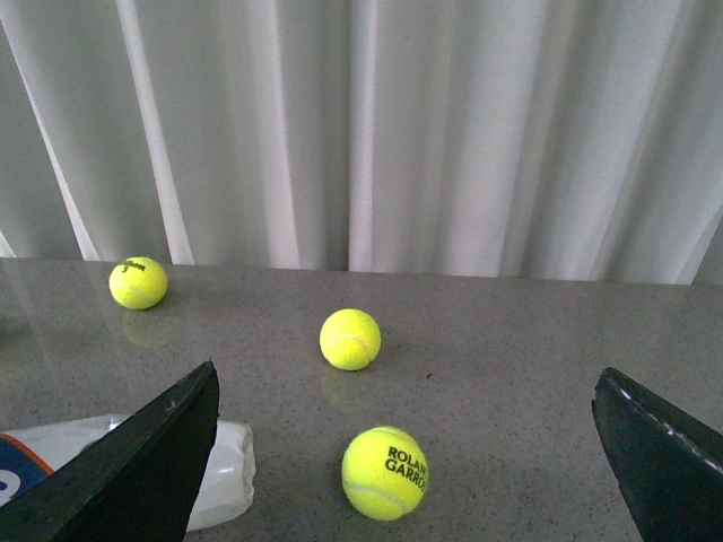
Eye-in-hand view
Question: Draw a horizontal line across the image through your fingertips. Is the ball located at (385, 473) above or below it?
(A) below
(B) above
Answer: (A) below

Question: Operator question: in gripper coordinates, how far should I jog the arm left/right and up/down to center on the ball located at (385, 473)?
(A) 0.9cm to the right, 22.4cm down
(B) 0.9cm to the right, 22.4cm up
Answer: (A) 0.9cm to the right, 22.4cm down

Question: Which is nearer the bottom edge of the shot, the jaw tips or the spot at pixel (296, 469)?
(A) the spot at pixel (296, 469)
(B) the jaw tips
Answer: (A) the spot at pixel (296, 469)

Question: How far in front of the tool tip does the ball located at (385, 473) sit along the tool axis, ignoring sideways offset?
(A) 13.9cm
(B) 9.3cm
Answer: (A) 13.9cm

